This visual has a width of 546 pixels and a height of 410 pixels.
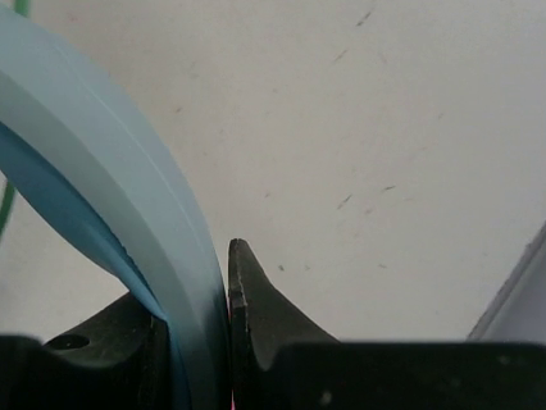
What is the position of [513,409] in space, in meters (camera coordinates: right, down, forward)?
(0.015, 0.013, 0.033)

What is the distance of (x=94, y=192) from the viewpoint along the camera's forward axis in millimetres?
79

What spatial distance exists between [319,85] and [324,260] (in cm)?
12.5

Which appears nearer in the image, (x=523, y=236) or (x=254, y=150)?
(x=254, y=150)

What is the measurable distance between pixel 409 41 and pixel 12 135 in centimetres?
36.7

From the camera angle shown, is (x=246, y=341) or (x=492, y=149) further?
(x=492, y=149)

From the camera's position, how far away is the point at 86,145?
7.6 centimetres

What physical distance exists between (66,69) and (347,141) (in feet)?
0.991

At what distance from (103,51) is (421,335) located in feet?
1.084

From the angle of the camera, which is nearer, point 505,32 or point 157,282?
point 157,282

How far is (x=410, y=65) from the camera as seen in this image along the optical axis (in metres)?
0.397

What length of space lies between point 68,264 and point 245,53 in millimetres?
169

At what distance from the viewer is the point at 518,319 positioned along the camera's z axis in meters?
0.513

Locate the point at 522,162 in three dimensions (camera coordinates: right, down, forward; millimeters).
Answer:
(230, -40, 481)

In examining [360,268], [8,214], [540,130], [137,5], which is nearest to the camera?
[8,214]

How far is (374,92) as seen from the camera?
37.9 cm

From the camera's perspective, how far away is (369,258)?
0.390 meters

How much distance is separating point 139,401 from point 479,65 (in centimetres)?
44.7

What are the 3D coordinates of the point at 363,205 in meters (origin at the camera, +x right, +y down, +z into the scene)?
(0.067, 0.000, 0.382)

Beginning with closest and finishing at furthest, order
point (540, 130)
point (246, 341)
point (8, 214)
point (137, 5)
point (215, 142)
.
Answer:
point (246, 341), point (8, 214), point (137, 5), point (215, 142), point (540, 130)

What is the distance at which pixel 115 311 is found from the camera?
0.296 feet

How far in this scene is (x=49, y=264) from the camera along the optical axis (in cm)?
26.7

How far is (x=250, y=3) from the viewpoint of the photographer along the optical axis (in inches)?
12.53
